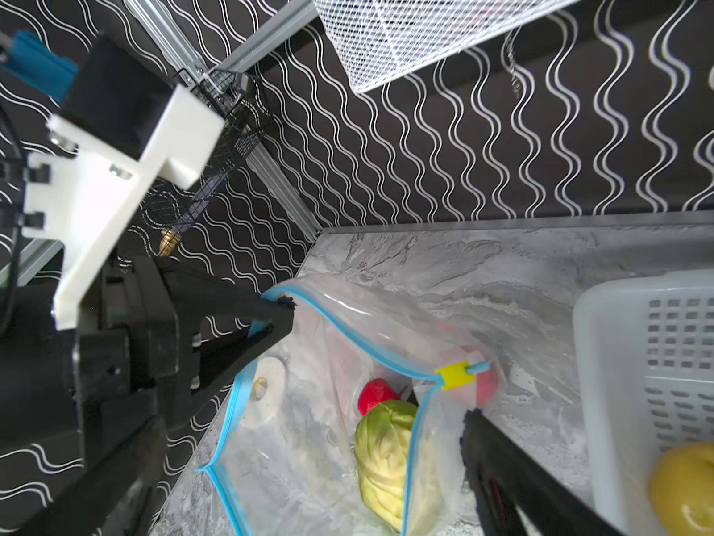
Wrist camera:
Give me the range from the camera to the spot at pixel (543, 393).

0.364 metres

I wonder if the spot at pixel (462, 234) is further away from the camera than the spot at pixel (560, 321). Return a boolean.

True

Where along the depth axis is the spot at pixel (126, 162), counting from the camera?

0.092 metres

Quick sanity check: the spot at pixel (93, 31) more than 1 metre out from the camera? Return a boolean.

False

